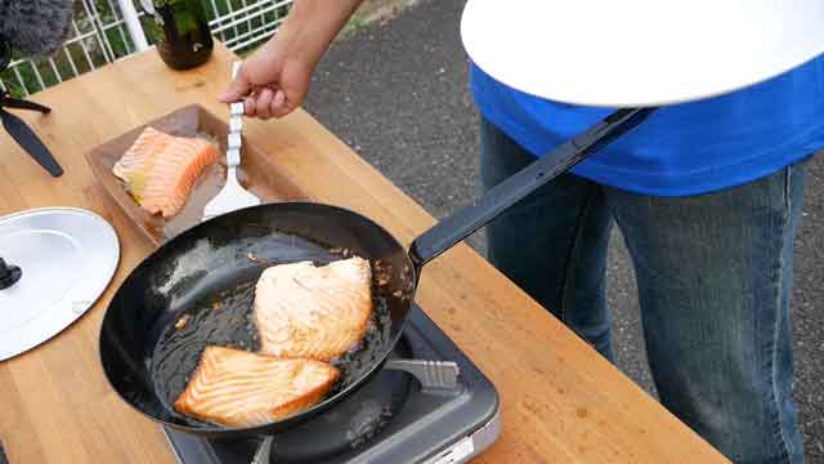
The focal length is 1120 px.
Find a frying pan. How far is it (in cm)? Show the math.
Position in the image: (286, 240)
Edges: (104, 360), (653, 108)
Apparent size = √((653 - 104)² + (360 - 108)²) = 604 px
True size ≈ 45.8 cm
Depth = focal length × true size / apparent size = 1120 × 45.8 / 604 = 84.9 cm
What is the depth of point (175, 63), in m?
1.235
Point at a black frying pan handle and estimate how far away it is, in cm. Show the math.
Position in the image: (523, 186)
Edges: (410, 255), (654, 108)
Apparent size = √((654 - 410)² + (255 - 108)²) = 285 px
True size ≈ 19.6 cm
Depth = focal length × true size / apparent size = 1120 × 19.6 / 285 = 77.0 cm
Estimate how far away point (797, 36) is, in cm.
69.3
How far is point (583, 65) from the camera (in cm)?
71.4
